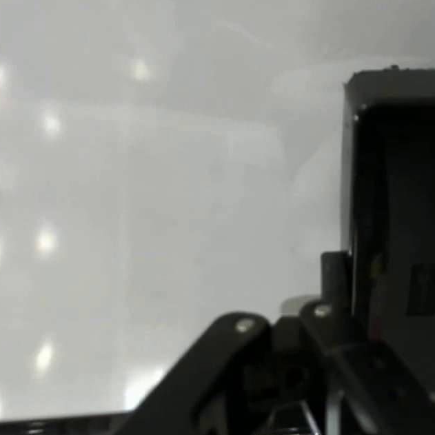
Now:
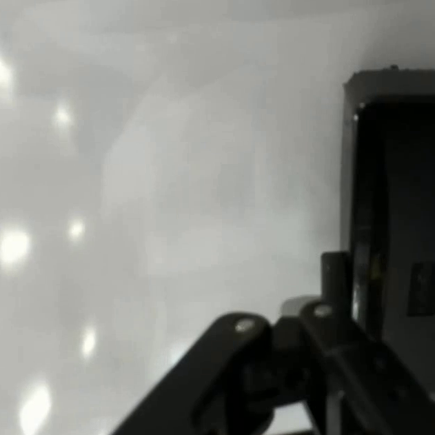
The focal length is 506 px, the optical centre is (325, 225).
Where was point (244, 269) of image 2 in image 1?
hidden
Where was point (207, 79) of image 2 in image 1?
hidden
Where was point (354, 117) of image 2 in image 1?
moved
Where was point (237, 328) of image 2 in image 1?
on the gripper
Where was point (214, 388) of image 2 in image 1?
on the gripper
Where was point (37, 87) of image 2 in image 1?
[269, 118]
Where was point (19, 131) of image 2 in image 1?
[250, 145]
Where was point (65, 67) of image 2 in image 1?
[289, 107]
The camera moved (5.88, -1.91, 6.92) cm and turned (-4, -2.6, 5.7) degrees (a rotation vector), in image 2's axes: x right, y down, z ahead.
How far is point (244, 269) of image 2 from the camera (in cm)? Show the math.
In image 1: hidden, so can't triangulate
Estimated depth ≈ 17.7 cm
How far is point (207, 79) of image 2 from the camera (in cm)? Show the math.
In image 1: hidden, so can't triangulate
Estimated depth ≈ 14.4 cm
